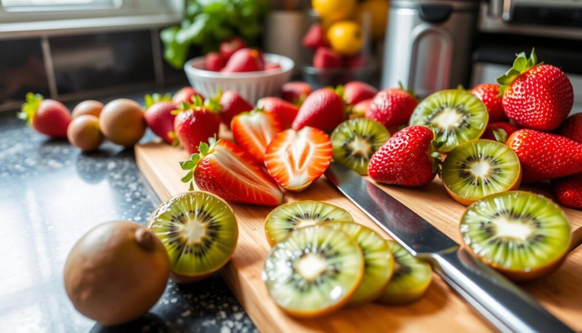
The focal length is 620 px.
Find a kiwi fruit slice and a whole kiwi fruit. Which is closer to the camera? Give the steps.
Kiwi fruit slice: at (516, 234), depth: about 31.2 cm
Whole kiwi fruit: at (116, 272), depth: about 28.0 cm
Depths: 28.0 < 31.2
Answer: whole kiwi fruit
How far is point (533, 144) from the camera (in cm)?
37.7
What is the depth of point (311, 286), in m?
0.29
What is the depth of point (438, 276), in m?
0.32
